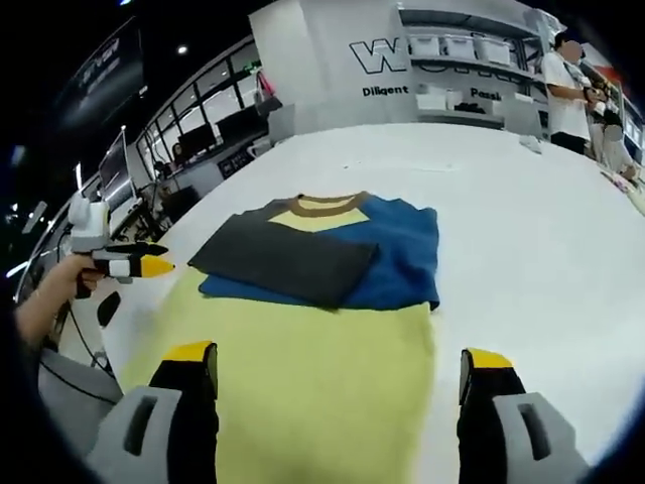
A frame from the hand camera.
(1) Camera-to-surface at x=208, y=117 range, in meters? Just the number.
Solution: 2.977
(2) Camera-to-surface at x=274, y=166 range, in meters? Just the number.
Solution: 0.614
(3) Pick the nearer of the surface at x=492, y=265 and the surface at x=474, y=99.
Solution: surface at x=492, y=265
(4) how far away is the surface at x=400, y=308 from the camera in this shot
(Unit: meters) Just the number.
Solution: 0.176
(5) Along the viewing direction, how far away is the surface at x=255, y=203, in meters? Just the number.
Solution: 0.429
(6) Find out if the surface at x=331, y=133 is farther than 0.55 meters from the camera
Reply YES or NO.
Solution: YES
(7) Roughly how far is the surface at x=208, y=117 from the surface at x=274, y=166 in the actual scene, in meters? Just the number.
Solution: 4.027
